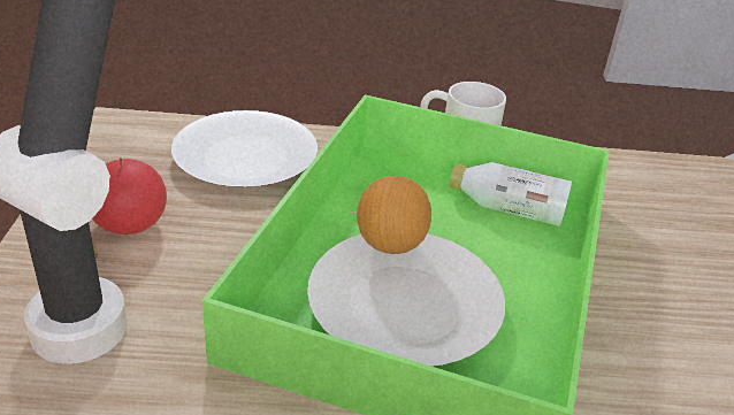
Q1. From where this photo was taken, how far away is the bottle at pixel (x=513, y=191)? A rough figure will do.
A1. 81 cm

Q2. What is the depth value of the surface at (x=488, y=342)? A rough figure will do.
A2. 65 cm

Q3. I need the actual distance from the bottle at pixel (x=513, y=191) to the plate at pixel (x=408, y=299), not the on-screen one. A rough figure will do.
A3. 19 cm

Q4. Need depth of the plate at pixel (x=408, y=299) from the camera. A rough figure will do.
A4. 72 cm

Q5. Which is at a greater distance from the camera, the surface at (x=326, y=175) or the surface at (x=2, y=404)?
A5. the surface at (x=326, y=175)

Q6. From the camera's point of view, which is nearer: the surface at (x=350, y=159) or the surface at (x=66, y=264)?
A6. the surface at (x=66, y=264)

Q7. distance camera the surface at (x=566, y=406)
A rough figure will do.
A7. 54 cm

